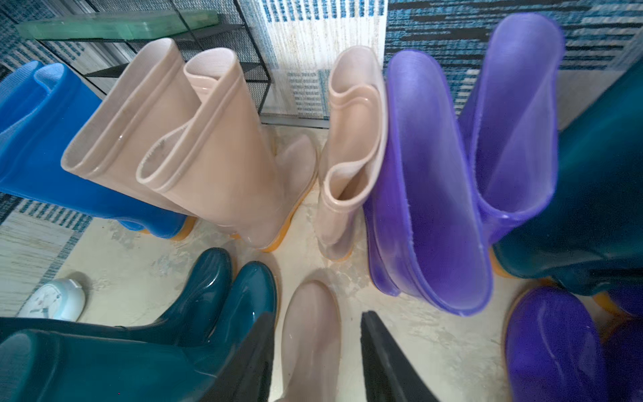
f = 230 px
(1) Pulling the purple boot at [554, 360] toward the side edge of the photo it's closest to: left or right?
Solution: right
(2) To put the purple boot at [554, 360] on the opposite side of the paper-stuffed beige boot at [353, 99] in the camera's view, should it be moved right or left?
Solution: left
